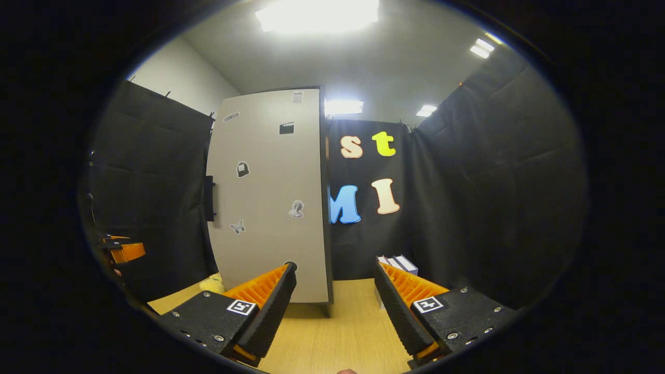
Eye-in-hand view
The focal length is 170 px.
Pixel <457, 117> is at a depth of 62 cm.
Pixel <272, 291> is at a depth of 9 cm.
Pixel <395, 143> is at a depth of 116 cm.
